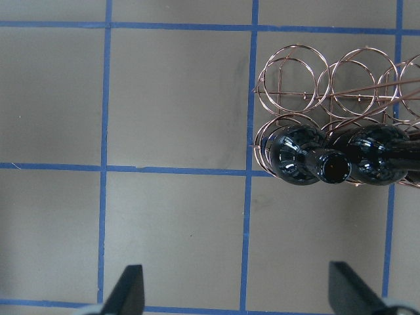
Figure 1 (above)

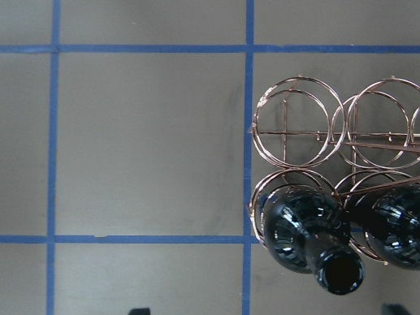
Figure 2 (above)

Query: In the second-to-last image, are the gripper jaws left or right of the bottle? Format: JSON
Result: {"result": "left"}
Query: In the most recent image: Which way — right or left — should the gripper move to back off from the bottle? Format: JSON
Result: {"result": "left"}
